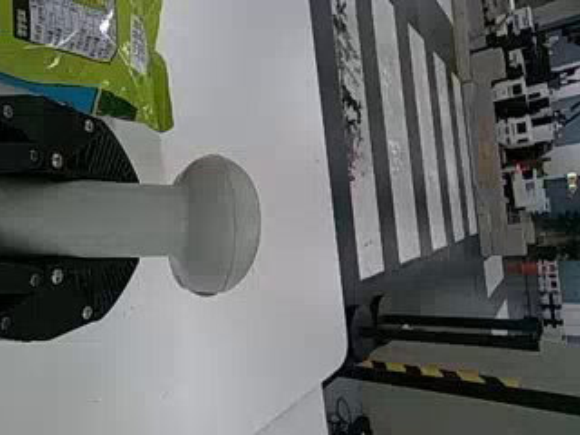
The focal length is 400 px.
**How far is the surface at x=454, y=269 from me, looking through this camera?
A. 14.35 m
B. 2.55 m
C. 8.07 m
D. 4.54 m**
D

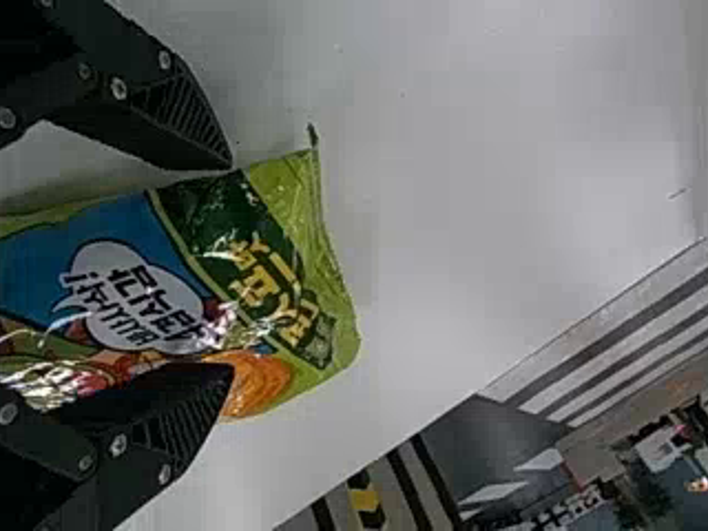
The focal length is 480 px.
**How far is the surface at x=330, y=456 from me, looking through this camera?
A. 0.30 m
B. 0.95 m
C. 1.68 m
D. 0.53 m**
D

